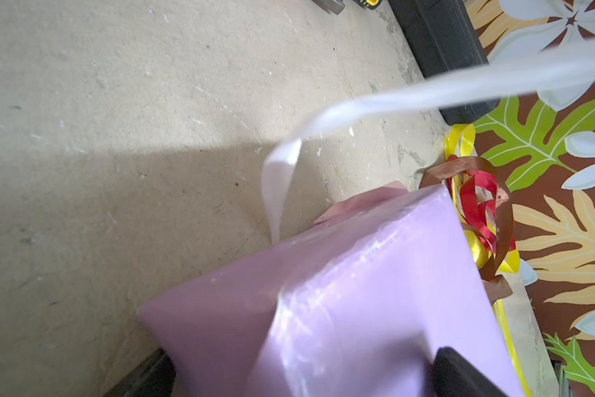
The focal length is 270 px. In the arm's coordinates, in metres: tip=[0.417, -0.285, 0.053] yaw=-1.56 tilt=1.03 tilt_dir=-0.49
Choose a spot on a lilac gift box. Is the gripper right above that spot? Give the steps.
Lilac gift box: at (357, 326)
Where the gripper would land: (306, 364)
Gap right in the image ~ -0.008 m, ignoring height (the point only appears right of the landing spot because of the viewpoint)
Gap up in the image ~ 0.012 m
Image right, in the arm's axes = (cos(yaw), sin(yaw)) = (cos(-1.56), sin(-1.56)) = (0.011, -1.000)
Image up, in the arm's axes = (-sin(yaw), cos(yaw)) = (1.000, 0.011)
Move = gap right * image right + gap up * image up = -0.008 * (0.011, -1.000) + 0.012 * (1.000, 0.011) = (0.012, 0.008) m
Target = tip + move = (0.417, -0.285) + (0.012, 0.008) = (0.429, -0.277) m
Length of the move = sqrt(0.012**2 + 0.008**2) = 0.014 m
Lined up (within 0.02 m)? 0.014 < 0.02, so yes
